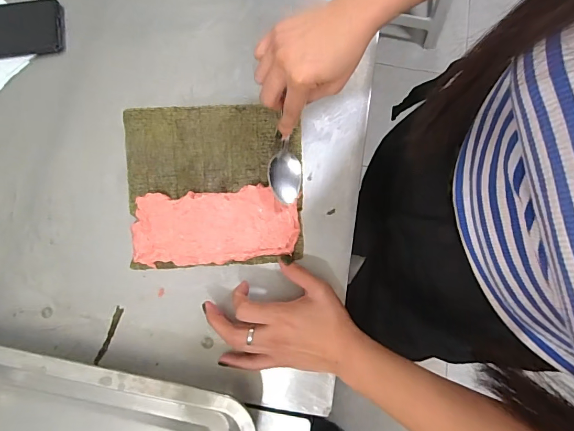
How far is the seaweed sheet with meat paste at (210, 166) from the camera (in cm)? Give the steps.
Edge pixels: (124, 147), (279, 147)
Physical size ≈ 17.6 cm
Apparent size = 279 - 124 = 155 px
Focal length ≈ 380 px
Depth = focal length · physical size / apparent size = 380 · 17.6 / 155 = 43.1 cm
